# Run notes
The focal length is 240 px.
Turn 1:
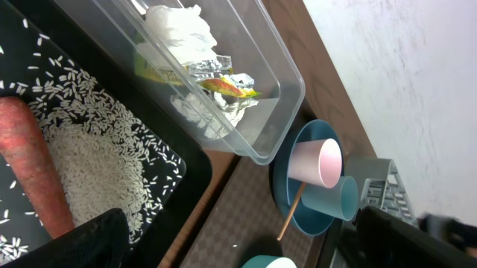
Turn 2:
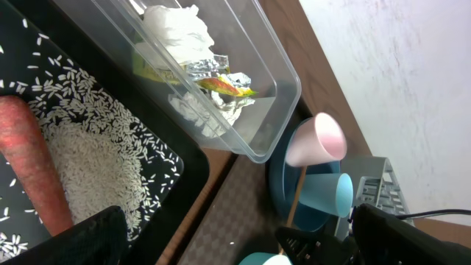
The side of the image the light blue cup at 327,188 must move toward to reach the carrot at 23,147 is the left.
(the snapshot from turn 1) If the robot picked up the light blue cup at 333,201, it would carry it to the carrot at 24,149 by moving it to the left in the frame.
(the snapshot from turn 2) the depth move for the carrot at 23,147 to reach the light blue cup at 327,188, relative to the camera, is farther
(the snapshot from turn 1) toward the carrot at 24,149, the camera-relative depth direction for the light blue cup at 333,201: closer
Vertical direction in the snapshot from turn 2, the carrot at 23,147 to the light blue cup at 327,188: down.
